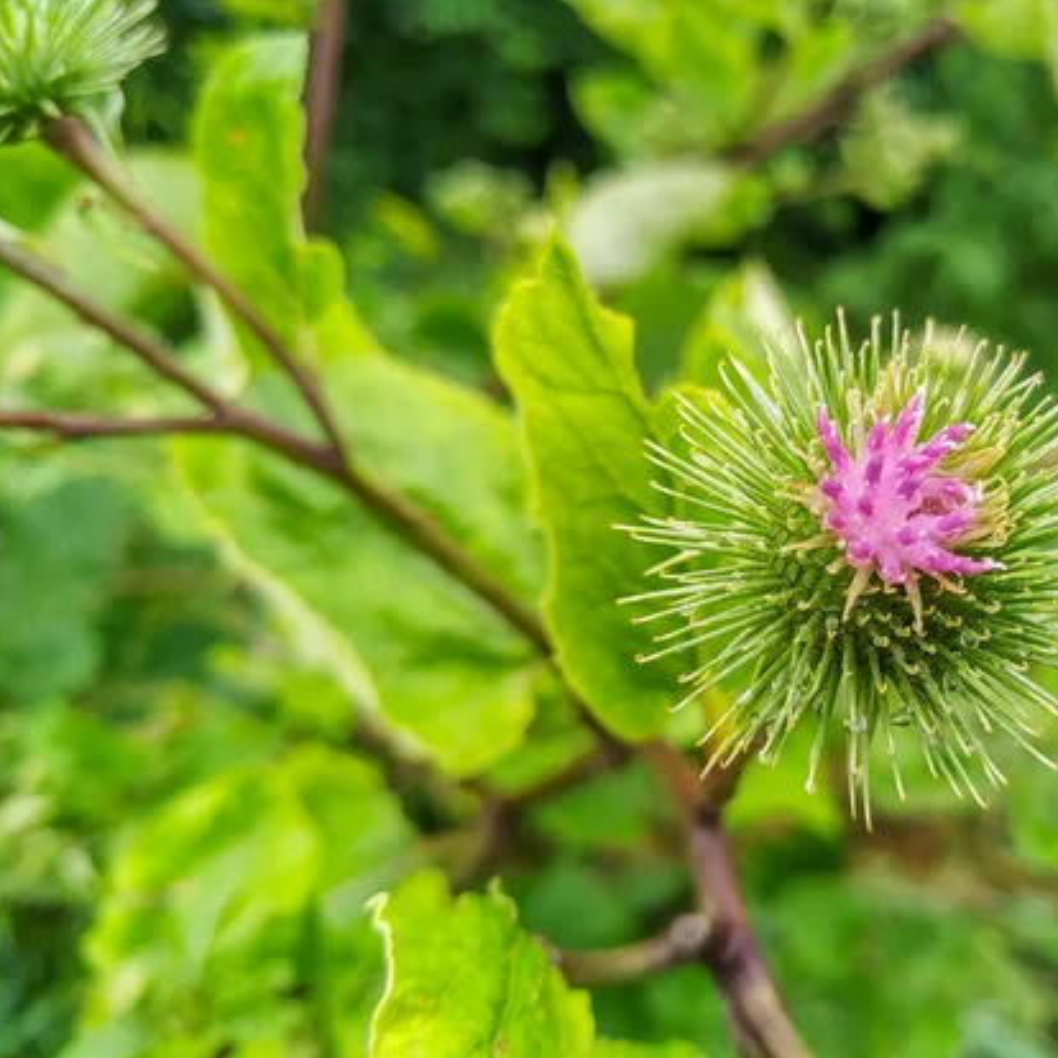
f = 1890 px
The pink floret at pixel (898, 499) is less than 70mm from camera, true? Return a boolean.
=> False
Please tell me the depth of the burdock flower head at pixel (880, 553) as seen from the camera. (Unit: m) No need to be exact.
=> 0.12
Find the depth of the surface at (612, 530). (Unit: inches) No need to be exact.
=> 5
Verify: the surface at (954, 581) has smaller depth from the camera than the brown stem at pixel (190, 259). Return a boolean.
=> True
